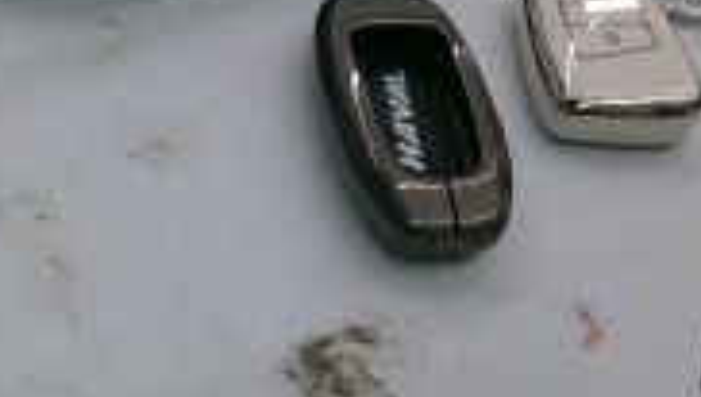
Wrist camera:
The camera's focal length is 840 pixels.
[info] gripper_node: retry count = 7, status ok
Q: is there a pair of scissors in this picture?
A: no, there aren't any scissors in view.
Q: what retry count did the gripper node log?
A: the gripper node logged a retry count of 7.
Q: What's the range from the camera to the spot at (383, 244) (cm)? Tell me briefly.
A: Estimated at 19.3 centimeters.
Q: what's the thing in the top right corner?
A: it looks like a shiny silver and white key fob with buttons on it.
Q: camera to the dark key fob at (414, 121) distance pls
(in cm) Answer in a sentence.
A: Its depth is about 20.1 centimeters.
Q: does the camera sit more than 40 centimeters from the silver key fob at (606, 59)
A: no
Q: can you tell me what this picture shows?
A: a dark car key fob or case marked haval and a silver-white one lie on a pale surface with some dark smudges and a small reddish mark.
